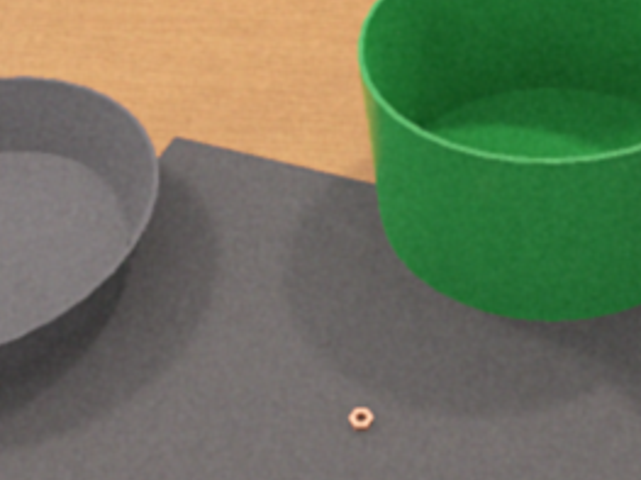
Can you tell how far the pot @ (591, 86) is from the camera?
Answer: 80.5 cm
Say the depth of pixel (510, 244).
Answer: 64.9 cm
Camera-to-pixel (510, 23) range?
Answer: 78.1 cm
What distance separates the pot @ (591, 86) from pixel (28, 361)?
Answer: 38.0 cm
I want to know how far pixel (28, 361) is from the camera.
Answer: 70.5 cm
